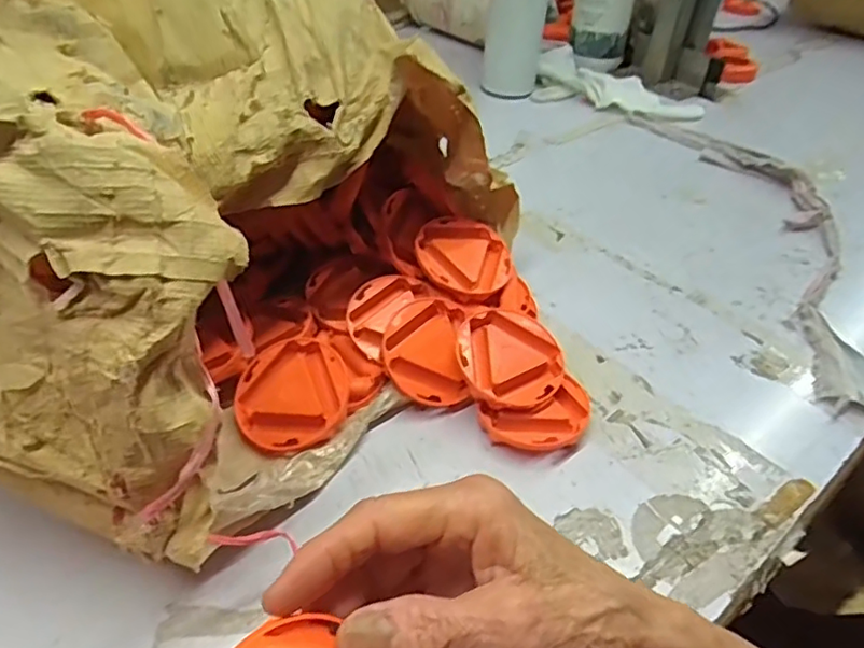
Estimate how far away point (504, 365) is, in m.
0.368
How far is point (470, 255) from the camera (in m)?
0.412
